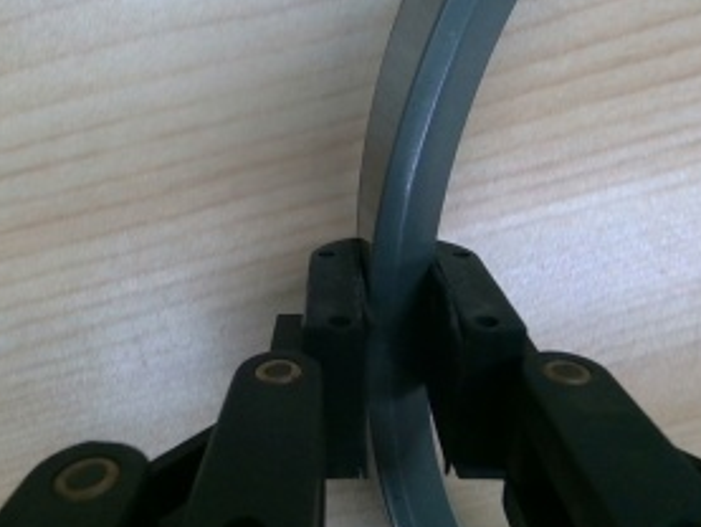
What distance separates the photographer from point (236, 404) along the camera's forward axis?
0.07 meters

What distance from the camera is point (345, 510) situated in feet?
0.45

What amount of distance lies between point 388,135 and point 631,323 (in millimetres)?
91

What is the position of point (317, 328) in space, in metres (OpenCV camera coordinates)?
(-0.005, 0.009, 0.077)

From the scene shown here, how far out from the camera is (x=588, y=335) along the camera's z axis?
0.14 meters

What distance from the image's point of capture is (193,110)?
116mm

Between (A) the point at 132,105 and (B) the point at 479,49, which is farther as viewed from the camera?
(A) the point at 132,105

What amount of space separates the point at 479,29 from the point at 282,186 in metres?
0.06

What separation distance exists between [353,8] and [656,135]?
0.248 ft

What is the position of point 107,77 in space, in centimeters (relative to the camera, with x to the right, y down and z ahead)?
(-5.1, -3.9, 11.2)

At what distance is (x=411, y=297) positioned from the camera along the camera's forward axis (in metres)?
0.09

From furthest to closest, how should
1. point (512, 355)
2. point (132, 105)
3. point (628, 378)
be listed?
point (628, 378) → point (132, 105) → point (512, 355)

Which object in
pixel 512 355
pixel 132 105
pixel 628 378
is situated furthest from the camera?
pixel 628 378

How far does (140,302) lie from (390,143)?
0.239 ft

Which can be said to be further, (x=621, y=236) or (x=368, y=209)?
(x=621, y=236)

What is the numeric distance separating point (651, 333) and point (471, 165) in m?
0.06

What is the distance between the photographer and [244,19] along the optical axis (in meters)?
0.11

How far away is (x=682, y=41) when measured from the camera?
0.407ft

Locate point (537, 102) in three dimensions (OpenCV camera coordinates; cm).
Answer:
(4.2, -3.6, 12.4)

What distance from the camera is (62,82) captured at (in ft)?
0.36

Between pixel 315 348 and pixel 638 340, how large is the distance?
10.1cm

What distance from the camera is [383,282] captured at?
0.09m

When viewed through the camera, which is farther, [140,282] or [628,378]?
[628,378]
